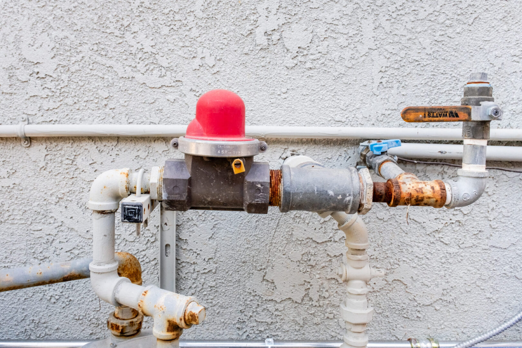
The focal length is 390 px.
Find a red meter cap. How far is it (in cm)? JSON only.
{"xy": [218, 117], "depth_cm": 46.8}
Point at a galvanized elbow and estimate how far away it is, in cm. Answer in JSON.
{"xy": [467, 188], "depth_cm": 54.0}
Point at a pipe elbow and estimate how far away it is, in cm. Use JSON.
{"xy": [110, 190], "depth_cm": 51.8}
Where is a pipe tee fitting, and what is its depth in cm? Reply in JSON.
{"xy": [169, 312], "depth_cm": 46.9}
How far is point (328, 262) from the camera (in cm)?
74.6
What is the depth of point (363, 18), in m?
0.692
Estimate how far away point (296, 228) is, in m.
0.738
